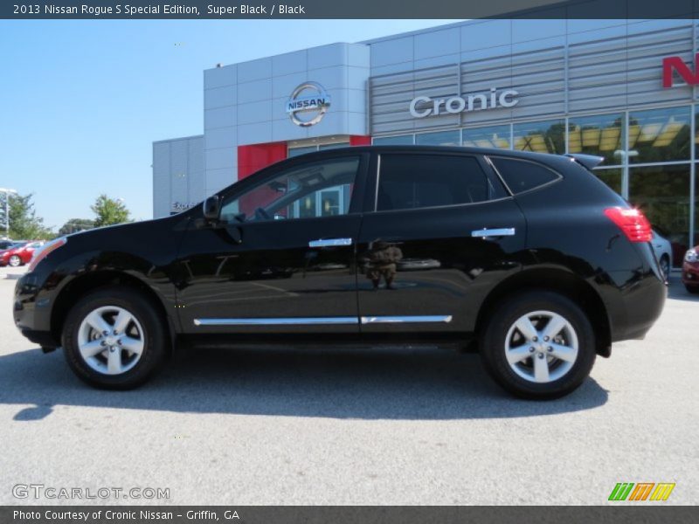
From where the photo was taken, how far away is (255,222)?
403 cm

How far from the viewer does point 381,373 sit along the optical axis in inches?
180

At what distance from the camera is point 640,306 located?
12.2 feet

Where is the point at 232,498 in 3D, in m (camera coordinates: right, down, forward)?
(-0.51, 1.04, 2.45)

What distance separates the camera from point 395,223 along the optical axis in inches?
153

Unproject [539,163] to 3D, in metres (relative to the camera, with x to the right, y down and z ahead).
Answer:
(1.37, -0.71, 4.01)

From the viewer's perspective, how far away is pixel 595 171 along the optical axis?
1588 centimetres

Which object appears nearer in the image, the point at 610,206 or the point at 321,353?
the point at 610,206

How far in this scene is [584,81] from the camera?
1509 centimetres

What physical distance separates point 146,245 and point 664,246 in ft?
37.2

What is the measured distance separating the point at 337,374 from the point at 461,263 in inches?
57.6

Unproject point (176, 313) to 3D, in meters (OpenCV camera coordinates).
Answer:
(-1.24, 0.37, 3.99)

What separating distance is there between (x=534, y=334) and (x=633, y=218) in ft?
3.41

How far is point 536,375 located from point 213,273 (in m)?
2.33

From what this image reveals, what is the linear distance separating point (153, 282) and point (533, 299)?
2650mm

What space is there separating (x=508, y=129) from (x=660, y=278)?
43.3 feet

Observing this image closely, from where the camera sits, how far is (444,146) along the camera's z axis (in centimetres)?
416

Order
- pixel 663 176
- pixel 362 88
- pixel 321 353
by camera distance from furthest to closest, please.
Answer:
pixel 362 88 > pixel 663 176 > pixel 321 353

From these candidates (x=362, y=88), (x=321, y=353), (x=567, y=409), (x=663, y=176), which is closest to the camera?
(x=567, y=409)

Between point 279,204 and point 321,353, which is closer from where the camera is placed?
point 279,204

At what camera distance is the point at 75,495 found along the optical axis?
8.20ft

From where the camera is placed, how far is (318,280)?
3863mm

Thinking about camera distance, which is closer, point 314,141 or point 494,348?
point 494,348
